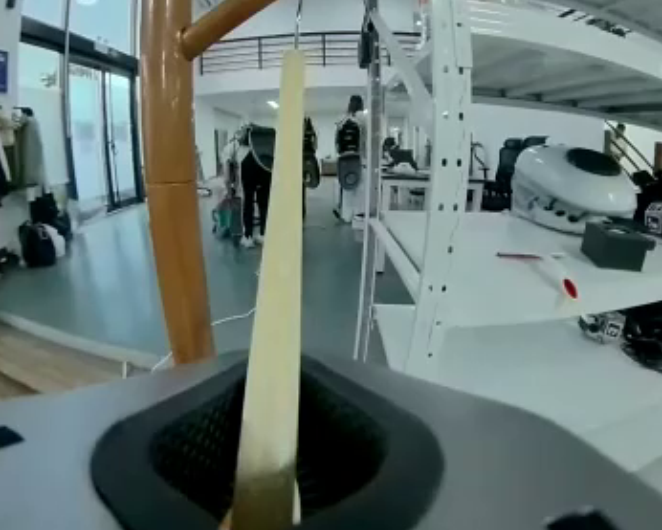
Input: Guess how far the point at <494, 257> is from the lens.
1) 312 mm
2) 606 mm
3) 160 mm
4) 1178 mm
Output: 2
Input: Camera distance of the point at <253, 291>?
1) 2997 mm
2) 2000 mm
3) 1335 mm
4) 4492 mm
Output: 2
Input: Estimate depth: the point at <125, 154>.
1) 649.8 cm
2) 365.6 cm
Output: 2
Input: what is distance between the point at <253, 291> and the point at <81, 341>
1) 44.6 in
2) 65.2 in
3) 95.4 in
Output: 1
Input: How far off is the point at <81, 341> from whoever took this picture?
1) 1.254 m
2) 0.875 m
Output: 1
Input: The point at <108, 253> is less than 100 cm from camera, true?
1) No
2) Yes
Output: 1
